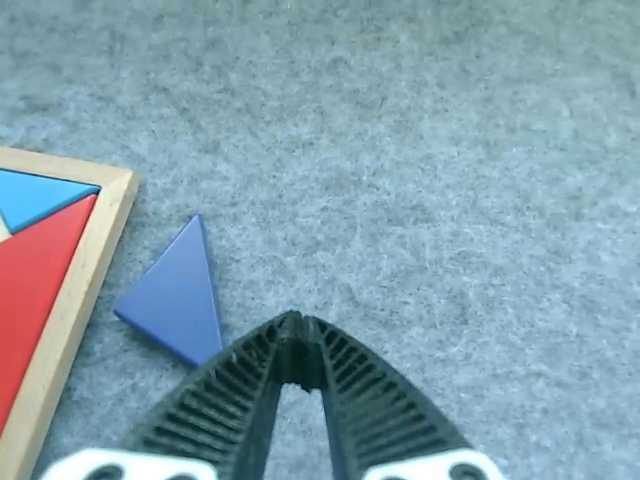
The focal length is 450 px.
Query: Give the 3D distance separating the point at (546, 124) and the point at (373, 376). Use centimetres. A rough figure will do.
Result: Around 17 cm, point to point.
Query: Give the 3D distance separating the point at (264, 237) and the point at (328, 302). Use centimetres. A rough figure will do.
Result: Around 4 cm, point to point.
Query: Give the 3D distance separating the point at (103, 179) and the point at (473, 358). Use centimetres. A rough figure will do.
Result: Around 16 cm, point to point.
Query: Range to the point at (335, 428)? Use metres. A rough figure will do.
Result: Roughly 0.09 m from the viewpoint.
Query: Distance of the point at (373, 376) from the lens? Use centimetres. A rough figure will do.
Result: It's about 10 cm away.
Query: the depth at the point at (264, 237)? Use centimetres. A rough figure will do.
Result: Roughly 18 cm from the viewpoint.
